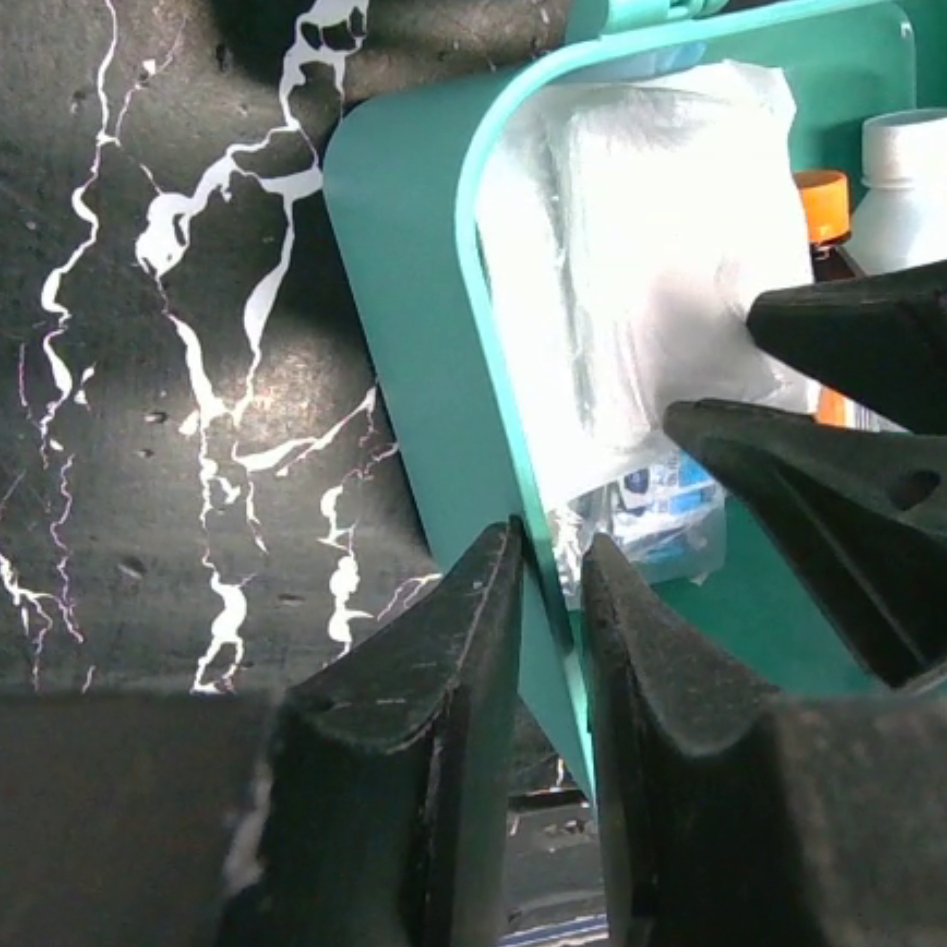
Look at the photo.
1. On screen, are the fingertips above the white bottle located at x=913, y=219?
no
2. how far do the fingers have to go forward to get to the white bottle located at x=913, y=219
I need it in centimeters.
14.0
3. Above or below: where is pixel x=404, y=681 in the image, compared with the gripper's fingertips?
below
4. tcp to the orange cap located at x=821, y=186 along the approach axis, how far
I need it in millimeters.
131
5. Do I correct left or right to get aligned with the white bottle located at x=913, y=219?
right
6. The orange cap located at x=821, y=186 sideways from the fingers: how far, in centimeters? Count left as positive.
-7.5
